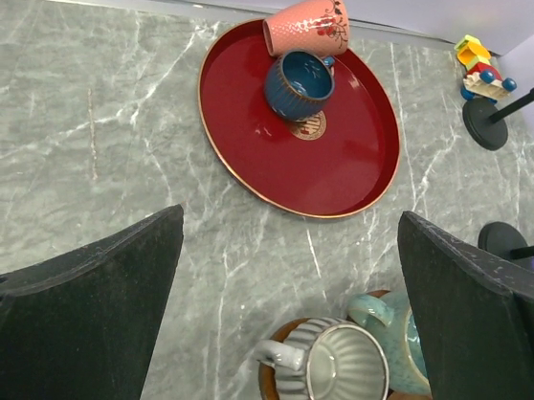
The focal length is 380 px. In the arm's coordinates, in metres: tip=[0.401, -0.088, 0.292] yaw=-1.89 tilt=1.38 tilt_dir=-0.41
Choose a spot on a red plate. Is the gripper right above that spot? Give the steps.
Red plate: pixel (328, 166)
Where the gripper would land: (176, 304)
Error right in the picture ≈ 0.170 m
Error up in the picture ≈ 0.193 m
Picture right, in the arm's axes = (cos(yaw), sin(yaw)) = (cos(-1.89), sin(-1.89)) = (-0.314, -0.949)
Picture up, in the arm's axes = (-sin(yaw), cos(yaw)) = (0.949, -0.314)
Move = error right × picture right + error up × picture up = 0.170 × (-0.314, -0.949) + 0.193 × (0.949, -0.314) = (0.130, -0.222) m
Target = tip + move = (0.401, -0.088) + (0.130, -0.222) = (0.531, -0.310) m
Length of the move = √(0.130² + (-0.222)²) = 0.257 m
Lined up (within 0.02 m)? 0.257 ≥ 0.02, so no
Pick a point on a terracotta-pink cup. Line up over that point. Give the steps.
Terracotta-pink cup: pixel (313, 26)
Where the gripper would land: (176, 304)
Error right in the picture ≈ 0.102 m
Error up in the picture ≈ 0.344 m
Picture right, in the arm's axes = (cos(yaw), sin(yaw)) = (cos(-1.89), sin(-1.89)) = (-0.314, -0.949)
Picture up, in the arm's axes = (-sin(yaw), cos(yaw)) = (0.949, -0.314)
Move = error right × picture right + error up × picture up = 0.102 × (-0.314, -0.949) + 0.344 × (0.949, -0.314) = (0.294, -0.205) m
Target = tip + move = (0.401, -0.088) + (0.294, -0.205) = (0.695, -0.293) m
Length of the move = √(0.294² + (-0.205)²) = 0.358 m
Lined up to begin with (within 0.02 m)? 0.358 ≥ 0.02, so no
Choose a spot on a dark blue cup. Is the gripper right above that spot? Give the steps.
Dark blue cup: pixel (309, 86)
Where the gripper would land: (176, 304)
Error right in the picture ≈ 0.121 m
Error up in the picture ≈ 0.287 m
Picture right, in the arm's axes = (cos(yaw), sin(yaw)) = (cos(-1.89), sin(-1.89)) = (-0.314, -0.949)
Picture up, in the arm's axes = (-sin(yaw), cos(yaw)) = (0.949, -0.314)
Move = error right × picture right + error up × picture up = 0.121 × (-0.314, -0.949) + 0.287 × (0.949, -0.314) = (0.234, -0.205) m
Target = tip + move = (0.401, -0.088) + (0.234, -0.205) = (0.635, -0.293) m
Length of the move = √(0.234² + (-0.205)²) = 0.311 m
Lined up (within 0.02 m)? 0.311 ≥ 0.02, so no
